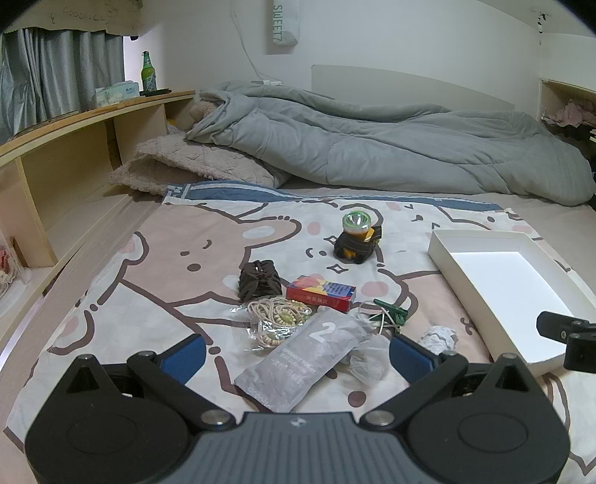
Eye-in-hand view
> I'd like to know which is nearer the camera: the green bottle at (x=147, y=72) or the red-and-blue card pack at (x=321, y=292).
red-and-blue card pack
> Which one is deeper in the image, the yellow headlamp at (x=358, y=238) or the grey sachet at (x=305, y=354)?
yellow headlamp
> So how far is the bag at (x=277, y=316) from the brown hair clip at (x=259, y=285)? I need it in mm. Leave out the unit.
65
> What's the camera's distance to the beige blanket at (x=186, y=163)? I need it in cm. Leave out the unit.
65.5
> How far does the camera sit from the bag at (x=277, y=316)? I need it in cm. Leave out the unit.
34.4
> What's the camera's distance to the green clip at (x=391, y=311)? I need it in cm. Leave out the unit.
35.5
